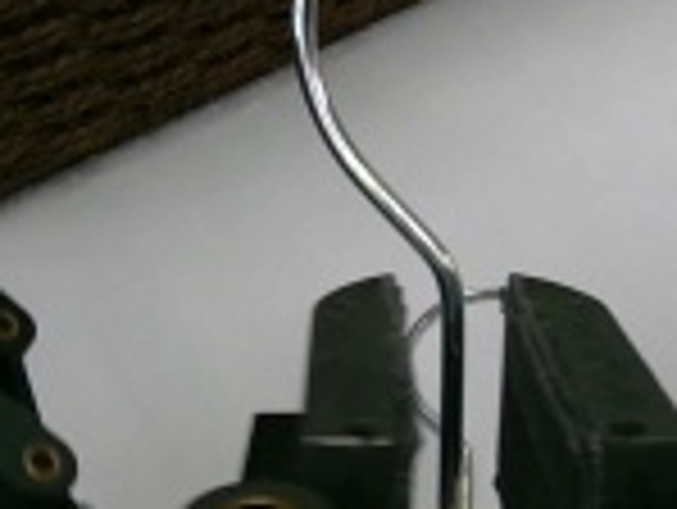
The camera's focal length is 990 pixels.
Taking the spot at pixel column 311, row 284 as the reference, the spot at pixel column 402, row 38 is farther away by 67 millimetres.
Comparing the basket near column 156, row 29 with the spot at pixel column 174, row 424, the object at greater depth is the basket near column 156, row 29.
Given the spot at pixel column 233, row 397 and the spot at pixel column 88, row 206, the farther one from the lens is the spot at pixel column 88, row 206.
From where the picture was taken, the spot at pixel column 293, row 265 is about 277 millimetres away.
In camera coordinates, the spot at pixel column 352, row 261 has a depth of 275 millimetres.
